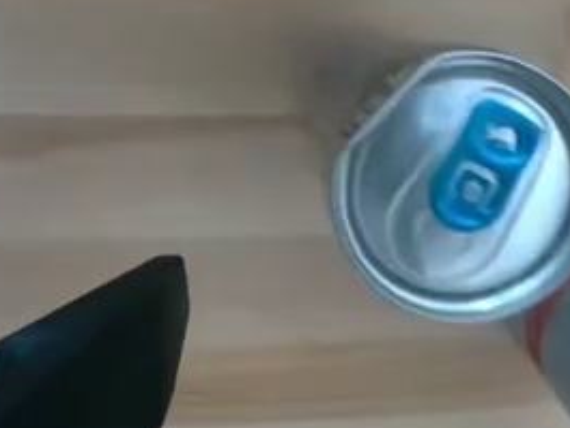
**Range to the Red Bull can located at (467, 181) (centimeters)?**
From where the picture was taken, the Red Bull can located at (467, 181) is about 13 centimeters away.

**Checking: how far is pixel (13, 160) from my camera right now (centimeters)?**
The range from the camera to pixel (13, 160) is 26 centimeters.

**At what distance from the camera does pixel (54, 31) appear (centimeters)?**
The distance between the camera and pixel (54, 31) comes out to 25 centimeters.

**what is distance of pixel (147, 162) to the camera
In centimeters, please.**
Pixel (147, 162) sits 26 centimeters from the camera.

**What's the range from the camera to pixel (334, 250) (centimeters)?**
The camera sees pixel (334, 250) at a depth of 27 centimeters.

